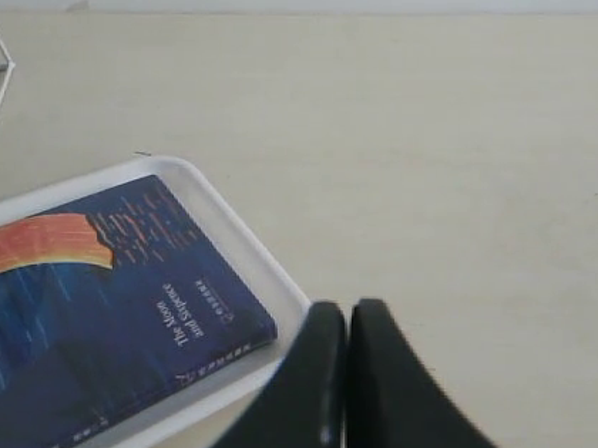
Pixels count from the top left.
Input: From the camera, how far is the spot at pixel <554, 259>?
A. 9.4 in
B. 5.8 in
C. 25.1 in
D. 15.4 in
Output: D. 15.4 in
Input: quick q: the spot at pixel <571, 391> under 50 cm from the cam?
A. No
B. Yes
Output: B. Yes
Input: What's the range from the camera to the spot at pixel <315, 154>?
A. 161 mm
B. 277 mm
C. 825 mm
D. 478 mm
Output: D. 478 mm
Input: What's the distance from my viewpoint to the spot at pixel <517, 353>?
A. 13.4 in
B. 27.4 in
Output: A. 13.4 in
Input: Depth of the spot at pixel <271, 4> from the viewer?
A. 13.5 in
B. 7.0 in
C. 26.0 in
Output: C. 26.0 in
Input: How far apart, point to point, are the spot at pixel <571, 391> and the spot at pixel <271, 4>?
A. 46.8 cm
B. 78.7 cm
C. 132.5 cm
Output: A. 46.8 cm
